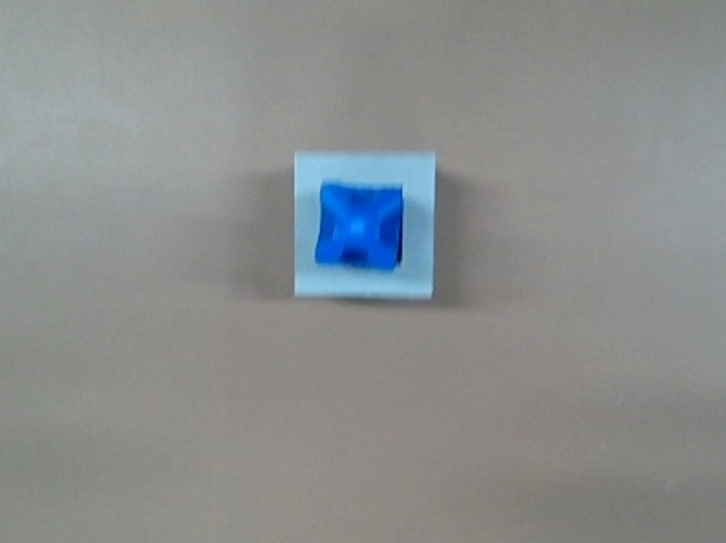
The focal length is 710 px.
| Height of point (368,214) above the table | 8.3 cm |
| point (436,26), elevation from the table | 0.0 cm |
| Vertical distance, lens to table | 53.4 cm |
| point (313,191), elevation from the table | 7.7 cm |
